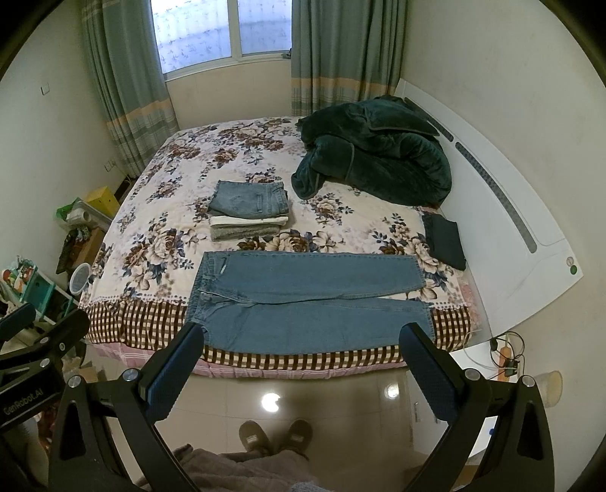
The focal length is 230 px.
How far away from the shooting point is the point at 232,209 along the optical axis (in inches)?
33.34

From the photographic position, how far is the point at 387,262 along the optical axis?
2.839ft

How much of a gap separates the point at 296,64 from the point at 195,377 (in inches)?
87.28

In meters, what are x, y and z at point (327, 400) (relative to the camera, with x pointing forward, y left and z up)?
(0.970, -0.125, -0.700)

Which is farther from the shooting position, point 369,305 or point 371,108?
point 371,108

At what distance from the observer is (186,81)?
1405 millimetres

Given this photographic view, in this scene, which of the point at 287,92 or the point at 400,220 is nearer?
the point at 400,220

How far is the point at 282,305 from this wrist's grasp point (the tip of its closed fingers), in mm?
646

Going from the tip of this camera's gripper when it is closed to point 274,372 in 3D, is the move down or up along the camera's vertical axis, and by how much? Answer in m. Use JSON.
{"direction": "down", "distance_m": 0.341}

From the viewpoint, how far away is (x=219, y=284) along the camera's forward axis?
800 millimetres

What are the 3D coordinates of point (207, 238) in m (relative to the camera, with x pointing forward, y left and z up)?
(0.930, 0.397, 0.078)

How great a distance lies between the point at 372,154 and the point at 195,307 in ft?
3.343

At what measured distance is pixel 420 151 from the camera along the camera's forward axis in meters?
0.947

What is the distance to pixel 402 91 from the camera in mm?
1356

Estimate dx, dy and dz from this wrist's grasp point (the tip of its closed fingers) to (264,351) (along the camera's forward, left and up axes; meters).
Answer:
(0.542, 0.115, -0.256)

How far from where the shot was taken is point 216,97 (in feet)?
5.203

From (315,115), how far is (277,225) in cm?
62.9

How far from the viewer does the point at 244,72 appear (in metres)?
1.429

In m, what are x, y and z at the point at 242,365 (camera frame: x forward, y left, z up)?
(0.668, 0.186, -0.347)

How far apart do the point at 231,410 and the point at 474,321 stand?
3.845 feet

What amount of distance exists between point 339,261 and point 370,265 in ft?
0.401

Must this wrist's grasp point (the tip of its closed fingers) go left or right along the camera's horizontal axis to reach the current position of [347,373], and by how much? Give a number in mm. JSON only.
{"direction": "right", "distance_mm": 155}

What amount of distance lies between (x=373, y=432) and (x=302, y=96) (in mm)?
2299

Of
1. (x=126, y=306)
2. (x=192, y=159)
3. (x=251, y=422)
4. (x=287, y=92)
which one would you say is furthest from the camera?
(x=287, y=92)

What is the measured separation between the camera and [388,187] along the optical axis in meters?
1.026

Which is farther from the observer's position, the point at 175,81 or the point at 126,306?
the point at 175,81

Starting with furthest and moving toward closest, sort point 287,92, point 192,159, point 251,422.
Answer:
point 287,92, point 192,159, point 251,422
